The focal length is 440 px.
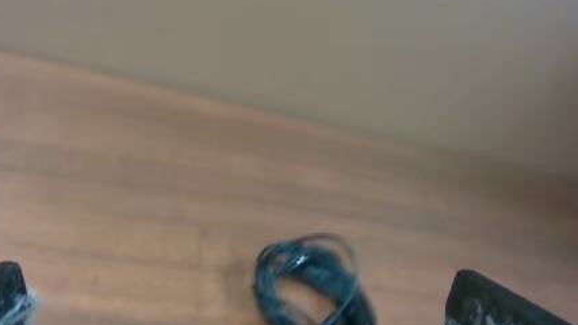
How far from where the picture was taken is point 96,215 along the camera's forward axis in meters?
0.351

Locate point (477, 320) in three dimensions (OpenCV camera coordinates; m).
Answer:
(0.036, 0.030, 0.091)

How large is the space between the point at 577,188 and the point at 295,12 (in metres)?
0.648

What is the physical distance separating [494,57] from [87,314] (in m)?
0.667

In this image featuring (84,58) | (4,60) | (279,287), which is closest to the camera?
(279,287)

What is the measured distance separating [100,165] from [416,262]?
33.2cm

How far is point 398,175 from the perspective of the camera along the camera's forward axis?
63.7 centimetres

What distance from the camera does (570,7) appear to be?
26.79 inches

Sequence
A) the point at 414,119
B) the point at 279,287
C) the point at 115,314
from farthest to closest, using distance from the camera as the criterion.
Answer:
the point at 414,119 → the point at 279,287 → the point at 115,314

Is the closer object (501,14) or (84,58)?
(84,58)

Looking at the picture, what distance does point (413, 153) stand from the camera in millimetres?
727

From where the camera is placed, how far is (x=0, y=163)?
1.169ft

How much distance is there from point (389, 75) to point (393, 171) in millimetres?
148

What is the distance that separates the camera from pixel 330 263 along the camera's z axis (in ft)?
1.254

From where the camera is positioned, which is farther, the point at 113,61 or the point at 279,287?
the point at 113,61

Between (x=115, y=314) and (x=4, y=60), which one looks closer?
(x=115, y=314)

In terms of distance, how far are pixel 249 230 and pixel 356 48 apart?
0.348 metres

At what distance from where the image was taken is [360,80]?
0.670 m

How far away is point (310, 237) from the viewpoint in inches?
17.32

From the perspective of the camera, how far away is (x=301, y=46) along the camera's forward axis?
2.028 feet

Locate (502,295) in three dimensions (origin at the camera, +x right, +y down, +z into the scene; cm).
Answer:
(3.8, 2.4, 8.4)

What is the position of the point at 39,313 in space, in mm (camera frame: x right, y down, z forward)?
(-156, 95, 265)

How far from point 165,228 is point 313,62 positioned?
0.360 meters
